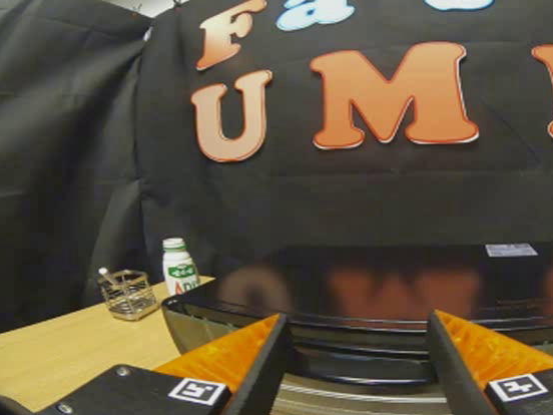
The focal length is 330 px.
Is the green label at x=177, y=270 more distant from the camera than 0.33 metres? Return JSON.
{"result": true}
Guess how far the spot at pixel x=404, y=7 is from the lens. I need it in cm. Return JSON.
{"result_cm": 64.3}
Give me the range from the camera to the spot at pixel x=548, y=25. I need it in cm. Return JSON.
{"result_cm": 46.1}
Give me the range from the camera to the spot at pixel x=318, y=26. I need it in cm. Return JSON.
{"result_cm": 77.2}
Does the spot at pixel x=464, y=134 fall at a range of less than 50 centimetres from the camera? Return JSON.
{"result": false}
